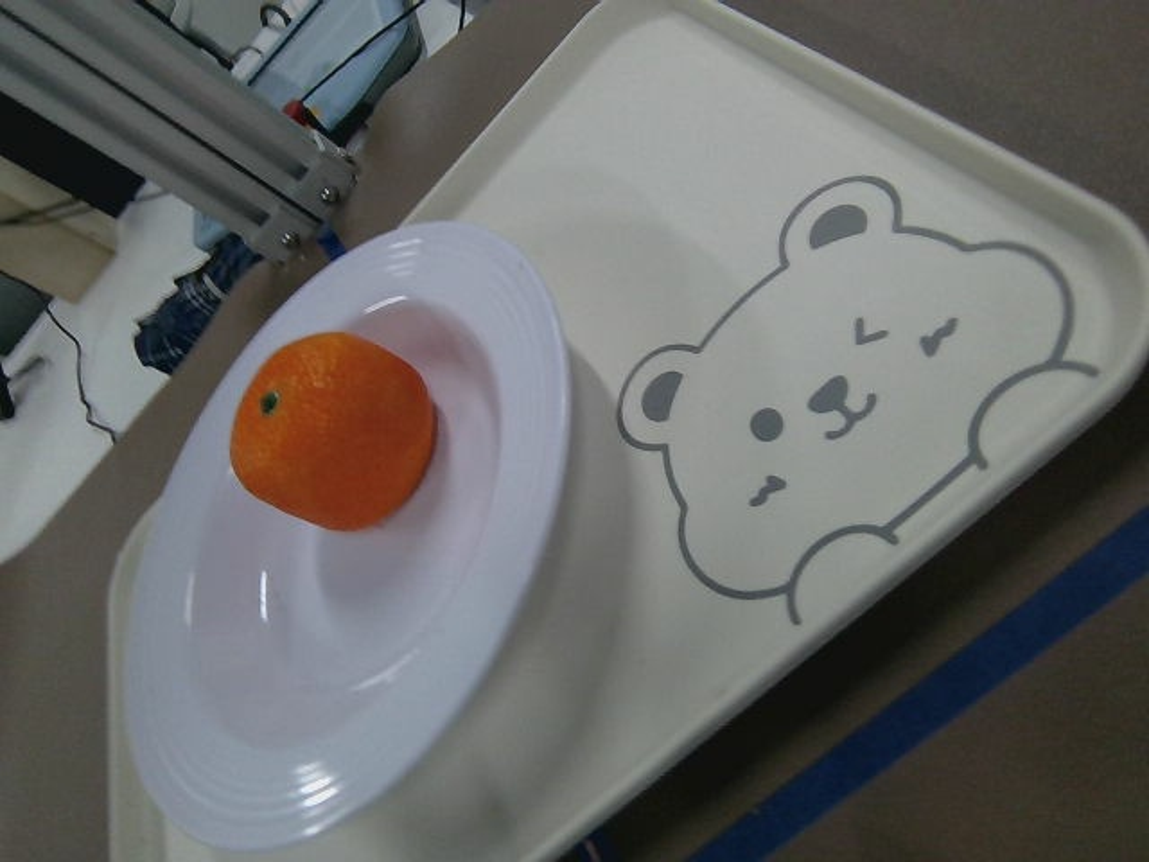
<question>In a left-right mirrored copy of this photo, which side shows the orange at (333, 431), left or right?
a) left
b) right</question>
<answer>b) right</answer>
<question>Using clock directions with 12 straight ahead, is the orange at (333, 431) nearer 9 o'clock or 3 o'clock for someone in front of the camera facing it?
a) 9 o'clock
b) 3 o'clock</question>
<answer>b) 3 o'clock</answer>
